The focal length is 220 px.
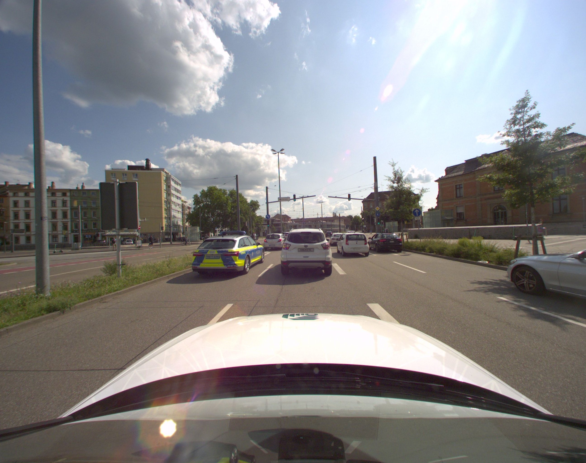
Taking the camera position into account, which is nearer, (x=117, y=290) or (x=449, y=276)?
(x=117, y=290)

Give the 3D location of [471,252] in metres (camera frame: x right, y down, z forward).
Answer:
(8.16, 1.03, 10.29)

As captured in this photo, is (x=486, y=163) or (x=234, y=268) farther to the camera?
(x=486, y=163)

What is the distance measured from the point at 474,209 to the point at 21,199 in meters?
113

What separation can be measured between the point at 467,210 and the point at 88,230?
321 ft

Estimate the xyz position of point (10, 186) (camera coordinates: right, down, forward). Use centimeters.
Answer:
(-8751, -1331, 6704)

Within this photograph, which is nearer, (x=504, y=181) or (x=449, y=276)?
(x=449, y=276)

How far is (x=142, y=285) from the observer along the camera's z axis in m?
6.28

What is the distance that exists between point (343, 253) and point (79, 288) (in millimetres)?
11521

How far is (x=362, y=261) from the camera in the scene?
11.3m

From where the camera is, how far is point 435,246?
13.7 metres

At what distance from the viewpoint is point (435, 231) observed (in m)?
28.1

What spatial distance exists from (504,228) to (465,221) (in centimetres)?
2266

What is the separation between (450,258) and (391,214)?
28.7ft

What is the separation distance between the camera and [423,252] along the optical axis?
1398 cm

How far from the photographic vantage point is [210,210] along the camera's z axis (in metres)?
78.5

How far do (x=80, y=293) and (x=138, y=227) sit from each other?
311 centimetres

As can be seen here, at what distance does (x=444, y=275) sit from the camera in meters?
7.36

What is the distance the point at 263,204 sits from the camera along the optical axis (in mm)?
32822

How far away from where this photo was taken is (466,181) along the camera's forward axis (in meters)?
40.2

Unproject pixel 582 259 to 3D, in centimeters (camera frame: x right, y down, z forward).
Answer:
(552, 55, 425)

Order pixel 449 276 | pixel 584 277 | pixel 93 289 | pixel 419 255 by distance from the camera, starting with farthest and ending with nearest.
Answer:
pixel 419 255
pixel 449 276
pixel 93 289
pixel 584 277

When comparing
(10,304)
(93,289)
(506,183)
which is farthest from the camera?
(506,183)
